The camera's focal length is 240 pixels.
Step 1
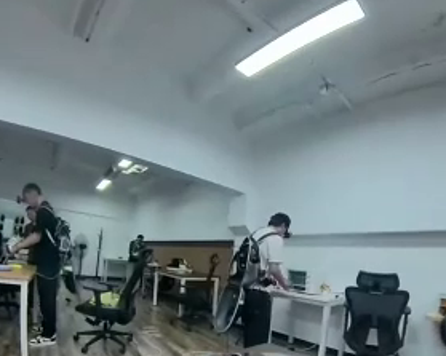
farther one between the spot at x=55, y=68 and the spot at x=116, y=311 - the spot at x=55, y=68
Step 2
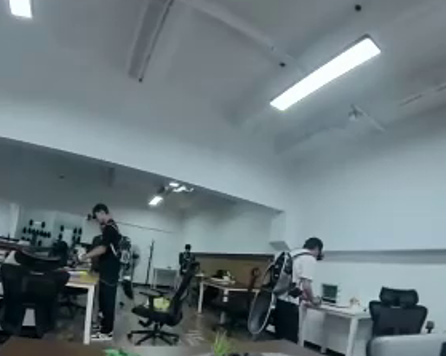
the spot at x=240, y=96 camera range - 3.5m
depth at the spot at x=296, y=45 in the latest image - 2.5m
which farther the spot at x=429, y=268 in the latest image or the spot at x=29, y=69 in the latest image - the spot at x=29, y=69 in the latest image
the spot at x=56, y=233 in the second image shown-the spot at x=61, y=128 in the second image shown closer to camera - the spot at x=61, y=128 in the second image shown
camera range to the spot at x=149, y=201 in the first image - 5.5m
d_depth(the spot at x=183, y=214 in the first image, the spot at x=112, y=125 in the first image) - 2.5m
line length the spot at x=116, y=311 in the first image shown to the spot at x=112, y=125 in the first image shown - 2.0m
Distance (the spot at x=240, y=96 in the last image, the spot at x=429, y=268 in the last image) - 3.2m
